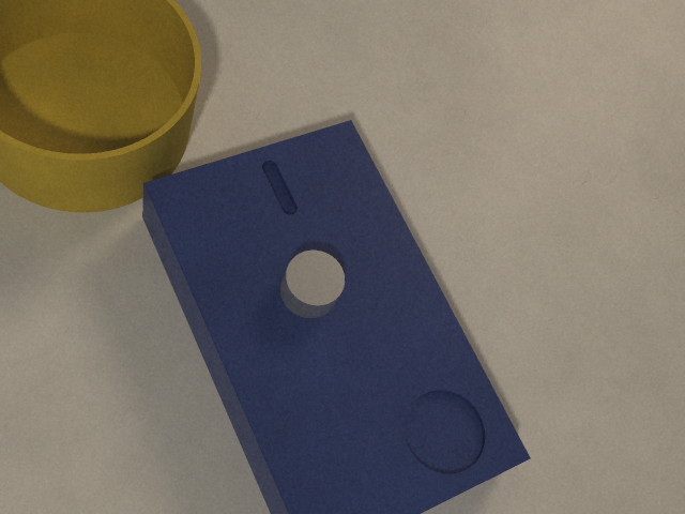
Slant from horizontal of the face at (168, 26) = 88 degrees
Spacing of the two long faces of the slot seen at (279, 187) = 0.3 in
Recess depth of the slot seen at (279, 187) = 0.2 in
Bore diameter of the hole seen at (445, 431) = 1.5 in
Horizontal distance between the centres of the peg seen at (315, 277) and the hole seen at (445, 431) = 3.5 in
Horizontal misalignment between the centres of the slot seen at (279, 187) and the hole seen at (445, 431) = 5.5 in
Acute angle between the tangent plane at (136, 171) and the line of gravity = 2 degrees
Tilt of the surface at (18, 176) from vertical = 2 degrees
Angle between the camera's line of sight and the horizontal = 63 degrees
